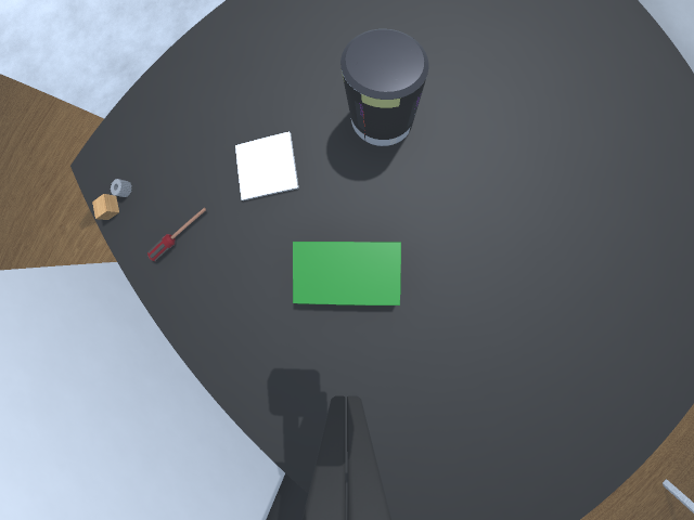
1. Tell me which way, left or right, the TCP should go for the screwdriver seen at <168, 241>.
Easy: left.
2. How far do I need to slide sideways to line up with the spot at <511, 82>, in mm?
Maybe 196 mm to the right.
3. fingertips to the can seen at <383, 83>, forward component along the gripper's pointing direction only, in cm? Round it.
14 cm forward.
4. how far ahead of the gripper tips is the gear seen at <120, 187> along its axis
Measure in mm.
About 243 mm, forward only.
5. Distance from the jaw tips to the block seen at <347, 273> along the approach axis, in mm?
Around 171 mm to go.
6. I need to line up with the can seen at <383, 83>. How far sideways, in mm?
Maybe 27 mm to the right.
